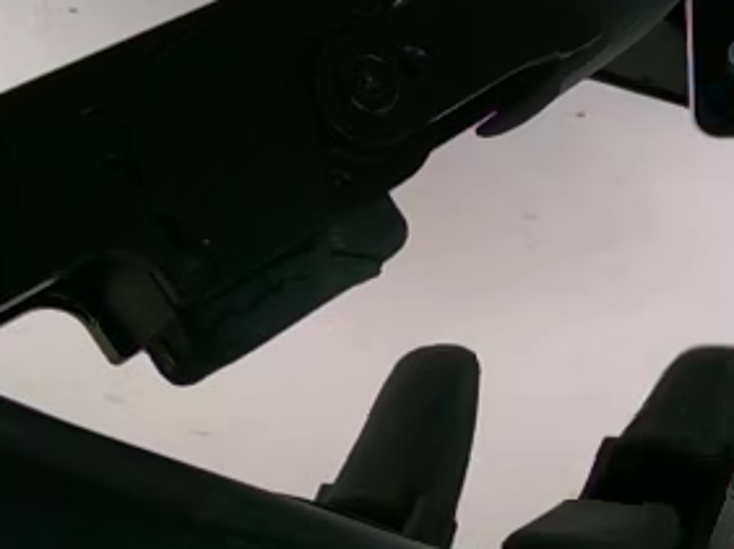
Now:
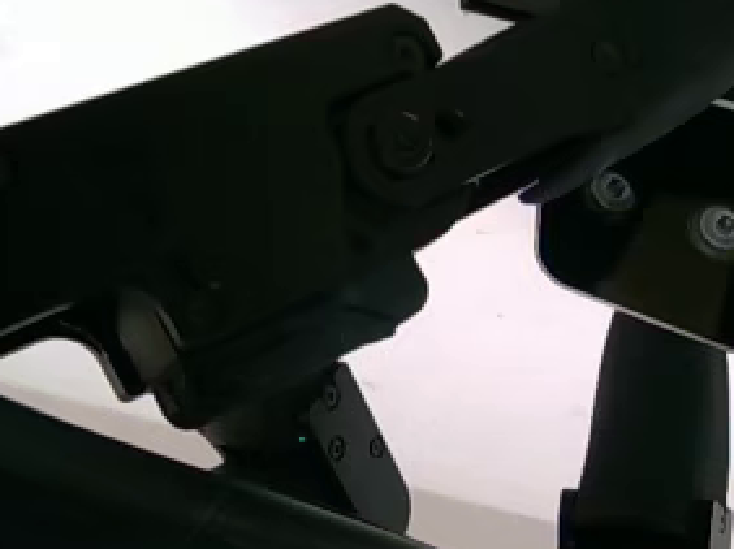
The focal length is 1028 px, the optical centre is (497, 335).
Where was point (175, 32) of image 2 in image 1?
hidden
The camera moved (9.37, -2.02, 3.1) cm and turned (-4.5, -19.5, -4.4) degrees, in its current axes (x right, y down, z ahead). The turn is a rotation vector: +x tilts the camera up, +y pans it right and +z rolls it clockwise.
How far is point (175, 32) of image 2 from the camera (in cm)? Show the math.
Same point in image 1: hidden, so can't triangulate
Depth by eye ≈ 27.4 cm
